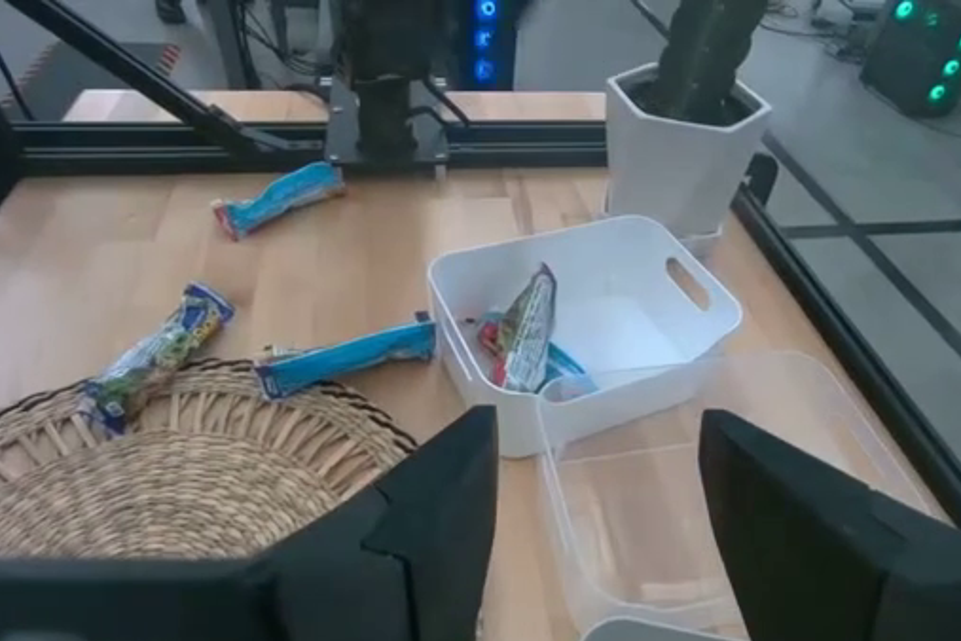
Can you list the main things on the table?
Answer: Wrapped snacks, woven mat, white bin, clear bin, potted plant
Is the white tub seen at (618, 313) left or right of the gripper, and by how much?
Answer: 2.2 inches right
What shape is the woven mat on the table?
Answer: Round
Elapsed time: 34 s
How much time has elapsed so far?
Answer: 34 s
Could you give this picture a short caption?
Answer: Robot gripper over a table of wrapped snacks
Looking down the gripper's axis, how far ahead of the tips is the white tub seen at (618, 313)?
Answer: ~15.9 inches
